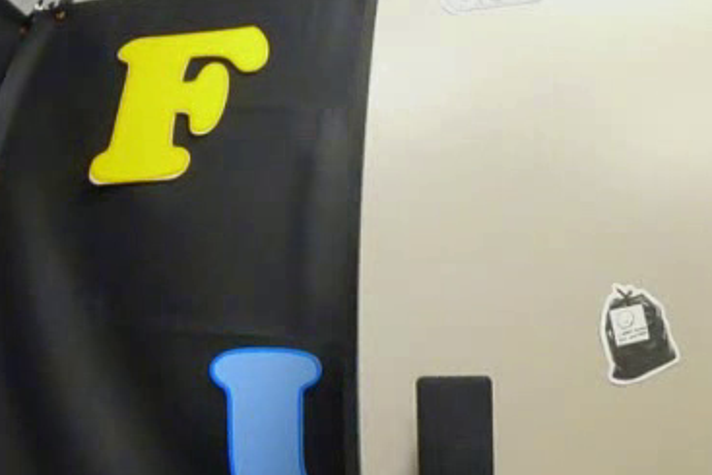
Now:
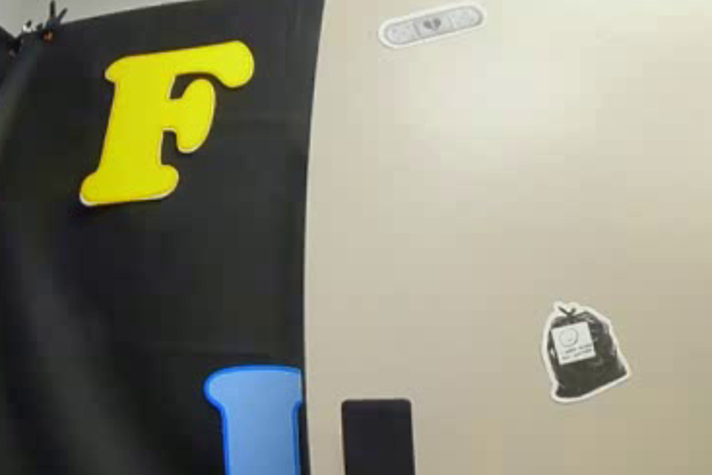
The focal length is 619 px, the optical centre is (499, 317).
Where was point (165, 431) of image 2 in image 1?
[168, 414]
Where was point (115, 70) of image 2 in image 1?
[128, 51]
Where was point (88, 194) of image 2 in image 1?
[97, 174]
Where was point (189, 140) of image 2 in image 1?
[201, 123]
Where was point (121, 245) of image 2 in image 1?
[128, 225]
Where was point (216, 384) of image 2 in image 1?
[222, 367]
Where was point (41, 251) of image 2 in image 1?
[47, 229]
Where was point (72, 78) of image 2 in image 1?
[83, 58]
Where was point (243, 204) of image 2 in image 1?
[252, 188]
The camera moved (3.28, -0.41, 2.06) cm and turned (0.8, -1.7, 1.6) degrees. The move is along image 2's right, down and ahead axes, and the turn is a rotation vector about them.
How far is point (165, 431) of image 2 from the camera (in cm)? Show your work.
Same point in image 1: (168, 414)
Lens distortion: too large to triangulate
Estimated depth ≈ 78.4 cm
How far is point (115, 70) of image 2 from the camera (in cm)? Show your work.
Same point in image 1: (128, 51)
Lens distortion: too large to triangulate
Estimated depth ≈ 85.5 cm
